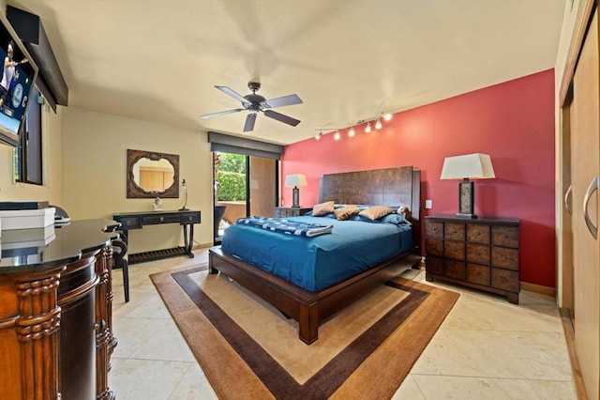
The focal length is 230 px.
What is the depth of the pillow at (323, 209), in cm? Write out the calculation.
Edge pixels: (312, 212), (334, 206)
Physical size ≈ 41.0 cm
Size in the image = √((334 − 312)² + (212 − 206)²) = 23 px
Distance from the camera = focal length × physical size / size in the image = 230 × 41.0 / 23 = 410.0 cm
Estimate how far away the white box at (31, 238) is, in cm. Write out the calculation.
Edge pixels: (0, 240), (55, 234)
Physical size ≈ 26.7 cm
Size in the image = √((55 − 0)² + (240 − 234)²) = 55 px
Distance from the camera = focal length × physical size / size in the image = 230 × 26.7 / 55 = 111.7 cm
